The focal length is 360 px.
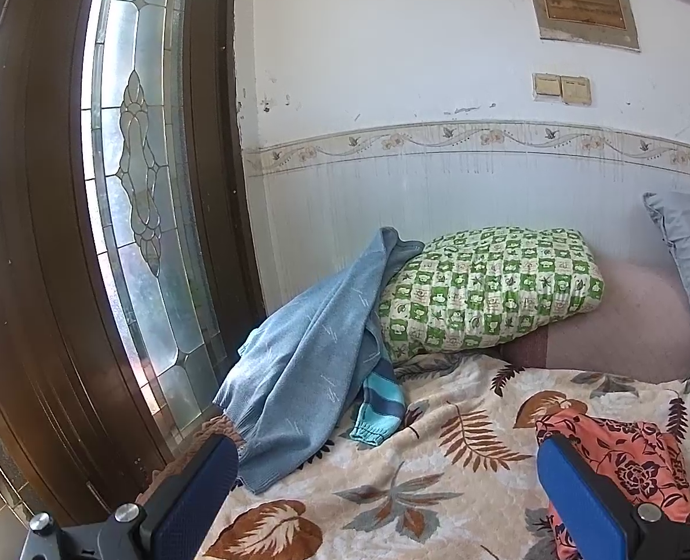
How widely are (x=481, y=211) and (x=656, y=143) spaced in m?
0.612

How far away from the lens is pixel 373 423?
583 millimetres

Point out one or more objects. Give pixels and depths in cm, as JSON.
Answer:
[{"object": "bedspread", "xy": [363, 545], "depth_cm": 34.8}, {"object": "blue garment", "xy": [305, 365], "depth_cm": 64.5}, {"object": "teal striped cuff", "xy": [378, 412], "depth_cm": 60.6}]

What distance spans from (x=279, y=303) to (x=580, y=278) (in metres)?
1.074

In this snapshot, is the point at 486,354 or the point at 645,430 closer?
the point at 645,430

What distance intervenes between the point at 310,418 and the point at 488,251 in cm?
54.1

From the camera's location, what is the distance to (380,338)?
0.670 meters

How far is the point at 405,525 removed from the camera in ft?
1.230

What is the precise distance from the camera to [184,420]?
0.959m

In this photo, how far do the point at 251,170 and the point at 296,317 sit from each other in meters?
0.702

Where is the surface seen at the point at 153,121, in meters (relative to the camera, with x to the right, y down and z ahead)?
(-0.553, -0.471, 0.844)

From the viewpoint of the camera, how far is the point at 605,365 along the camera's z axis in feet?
2.050

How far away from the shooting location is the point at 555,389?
2.002ft

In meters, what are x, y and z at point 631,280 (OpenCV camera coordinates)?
(0.701, -0.029, 0.675)

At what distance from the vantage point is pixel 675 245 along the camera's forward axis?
606 mm

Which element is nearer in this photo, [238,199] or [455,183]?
[455,183]

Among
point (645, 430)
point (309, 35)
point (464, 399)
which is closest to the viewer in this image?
point (645, 430)

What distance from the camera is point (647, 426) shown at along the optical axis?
37.7cm
